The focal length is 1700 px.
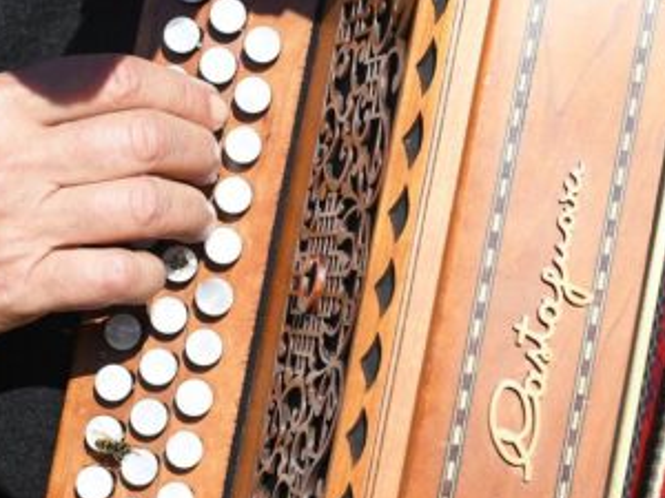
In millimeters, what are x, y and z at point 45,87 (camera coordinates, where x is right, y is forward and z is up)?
(-207, 1274, 118)

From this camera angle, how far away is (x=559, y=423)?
122cm

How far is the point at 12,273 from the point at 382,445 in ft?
0.98

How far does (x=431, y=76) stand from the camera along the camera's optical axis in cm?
121

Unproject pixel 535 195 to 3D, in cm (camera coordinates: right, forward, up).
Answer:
(14, 121, 4)

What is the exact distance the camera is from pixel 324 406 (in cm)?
125

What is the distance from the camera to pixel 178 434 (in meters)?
1.36

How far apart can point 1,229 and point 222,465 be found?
0.26 m

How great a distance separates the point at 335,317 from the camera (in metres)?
1.26

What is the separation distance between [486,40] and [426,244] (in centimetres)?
15

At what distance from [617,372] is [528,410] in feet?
0.24

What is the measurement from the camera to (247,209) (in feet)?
4.49

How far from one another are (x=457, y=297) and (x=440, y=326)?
0.02m

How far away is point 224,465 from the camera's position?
4.50 ft

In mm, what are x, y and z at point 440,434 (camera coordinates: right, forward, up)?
(76, 1197, -131)

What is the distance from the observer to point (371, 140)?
1.26 m

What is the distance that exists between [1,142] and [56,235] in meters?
0.08

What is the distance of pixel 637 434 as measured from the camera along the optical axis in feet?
4.17
